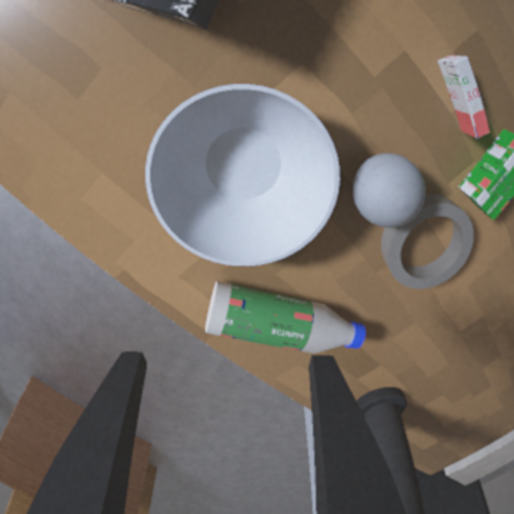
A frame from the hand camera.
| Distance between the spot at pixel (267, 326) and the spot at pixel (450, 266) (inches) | 8 |
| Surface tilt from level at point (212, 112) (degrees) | 50 |
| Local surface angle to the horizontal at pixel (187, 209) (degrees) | 51 |
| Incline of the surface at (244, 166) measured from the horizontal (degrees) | 0 |
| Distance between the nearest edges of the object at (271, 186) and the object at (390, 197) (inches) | 1 |
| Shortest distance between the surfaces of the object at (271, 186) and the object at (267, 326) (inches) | 2 |
